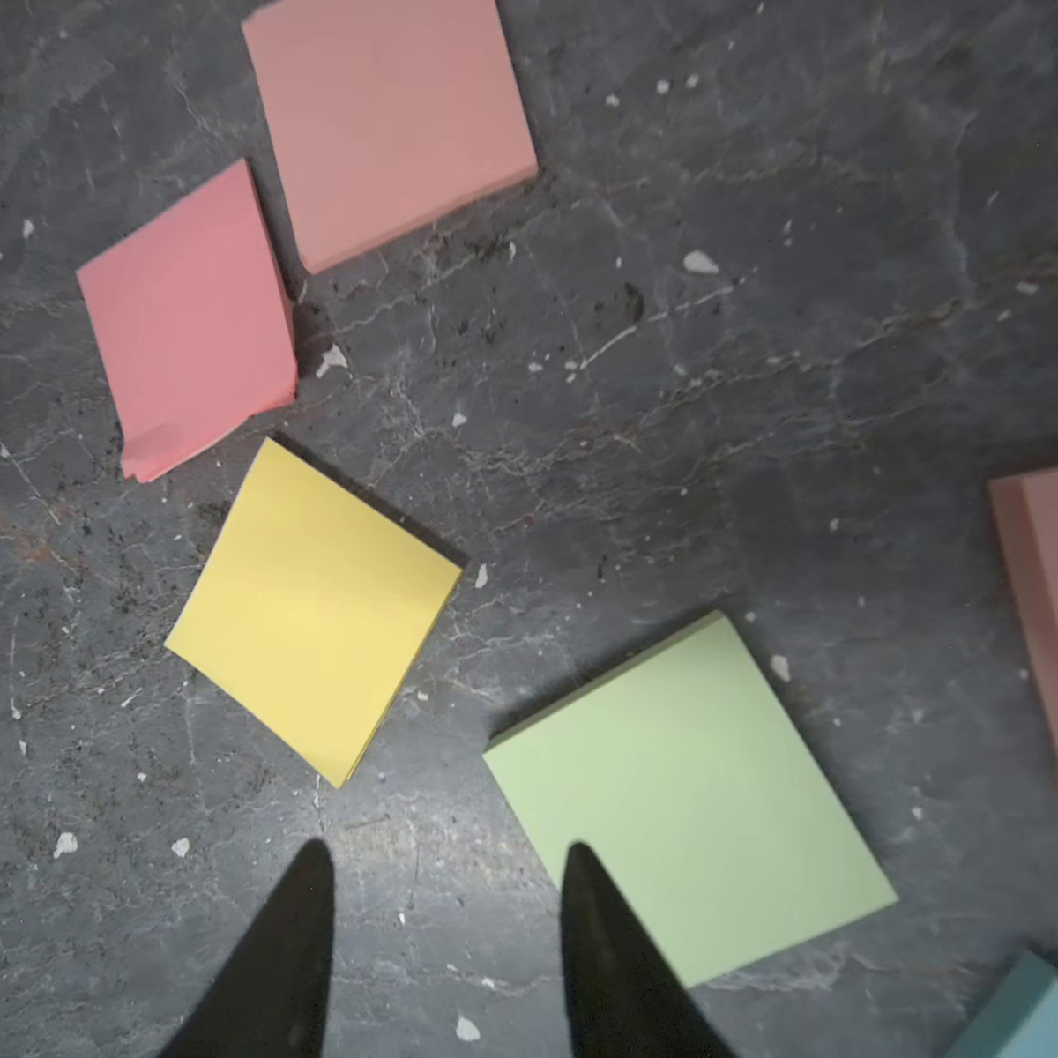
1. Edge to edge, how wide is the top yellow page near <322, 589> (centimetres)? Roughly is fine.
8 cm
